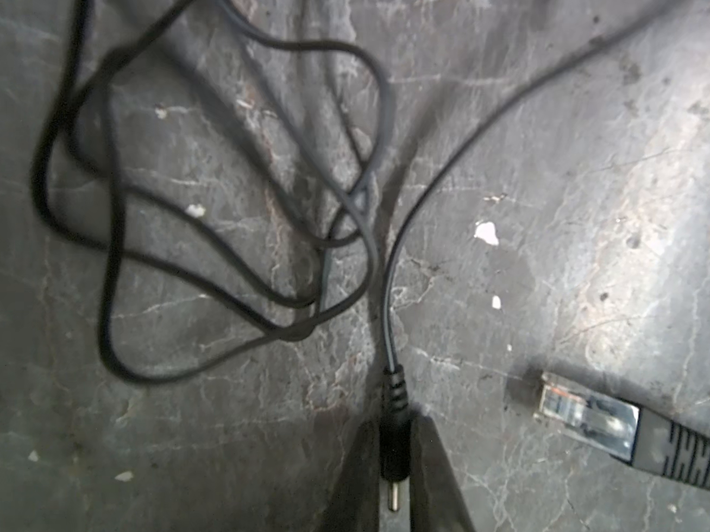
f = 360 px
the spot at pixel (129, 17) or the spot at pixel (193, 391) nearer to camera the spot at pixel (129, 17)
